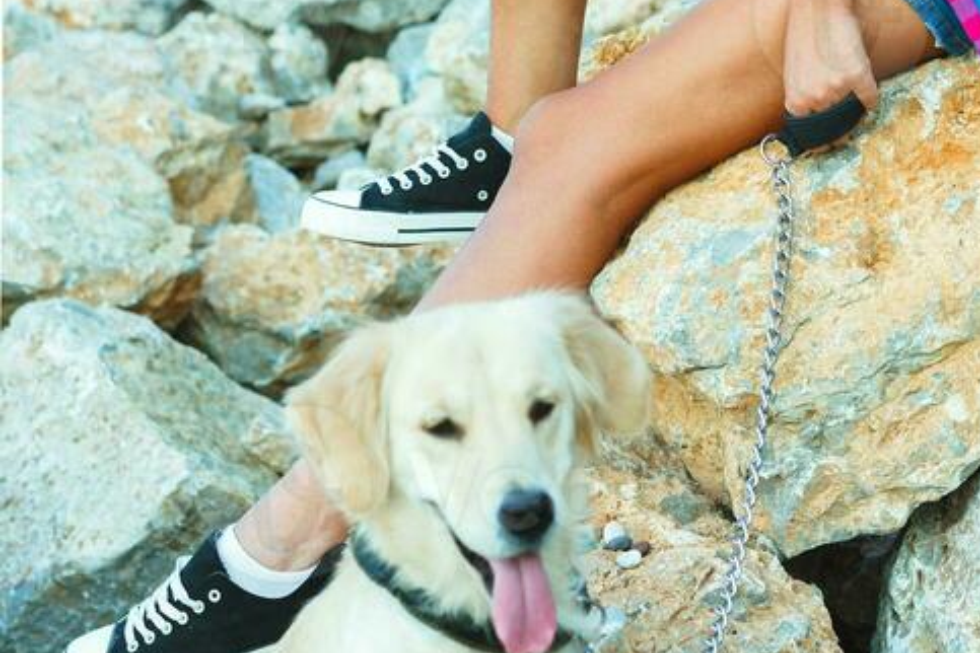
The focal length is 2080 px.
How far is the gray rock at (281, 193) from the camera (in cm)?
537.9
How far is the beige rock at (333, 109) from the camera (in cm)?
560.2
